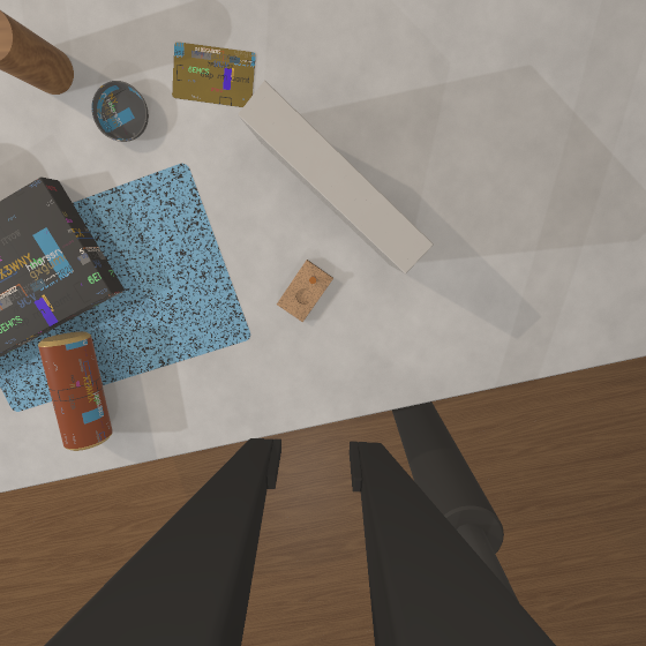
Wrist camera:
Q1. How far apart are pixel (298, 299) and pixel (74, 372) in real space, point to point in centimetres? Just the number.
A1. 26.6

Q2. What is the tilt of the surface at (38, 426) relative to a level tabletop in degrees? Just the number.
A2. 0

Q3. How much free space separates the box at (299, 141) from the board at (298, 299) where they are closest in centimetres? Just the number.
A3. 5.5

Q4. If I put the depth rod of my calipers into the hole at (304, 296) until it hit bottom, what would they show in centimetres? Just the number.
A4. 0.4

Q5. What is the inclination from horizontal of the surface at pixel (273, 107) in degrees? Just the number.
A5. 0

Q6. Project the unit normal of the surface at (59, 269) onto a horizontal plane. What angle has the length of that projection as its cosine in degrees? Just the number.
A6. 90

